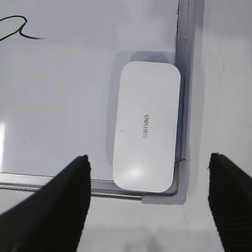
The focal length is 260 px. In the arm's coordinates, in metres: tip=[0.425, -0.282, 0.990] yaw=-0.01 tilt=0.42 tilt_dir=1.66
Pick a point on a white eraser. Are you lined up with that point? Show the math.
White eraser: pixel (145, 126)
Spot straight below the gripper: (151, 141)
Offset right in the picture ≈ -0.006 m
Offset up in the picture ≈ 0.014 m
Picture right, in the arm's axes = (cos(yaw), sin(yaw)) = (cos(-0.01), sin(-0.01)) = (1.000, -0.010)
Picture up, in the arm's axes = (-sin(yaw), cos(yaw)) = (0.010, 1.000)
Move = offset right * picture right + offset up * picture up = -0.006 * (1.000, -0.010) + 0.014 * (0.010, 1.000) = (-0.006, 0.014) m
Goal = tip + move = (0.425, -0.282) + (-0.006, 0.014) = (0.419, -0.268) m
Distance to move = sqrt((-0.006)^2 + 0.014^2) = 0.015 m
Lined up (within 0.02 m)? 0.015 < 0.02, so yes
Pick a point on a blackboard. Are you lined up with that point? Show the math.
Blackboard: pixel (61, 105)
Spot straight below the gripper: (151, 141)
Offset right in the picture ≈ -0.105 m
Offset up in the picture ≈ 0.038 m
Picture right, in the arm's axes = (cos(yaw), sin(yaw)) = (cos(-0.01), sin(-0.01)) = (1.000, -0.010)
Picture up, in the arm's axes = (-sin(yaw), cos(yaw)) = (0.010, 1.000)
Move = offset right * picture right + offset up * picture up = -0.105 * (1.000, -0.010) + 0.038 * (0.010, 1.000) = (-0.105, 0.039) m
Goal = tip + move = (0.425, -0.282) + (-0.105, 0.039) = (0.320, -0.243) m
Distance to move = sqrt((-0.105)^2 + 0.039^2) = 0.112 m
Lined up (within 0.02 m)? 0.112 >= 0.02, so no
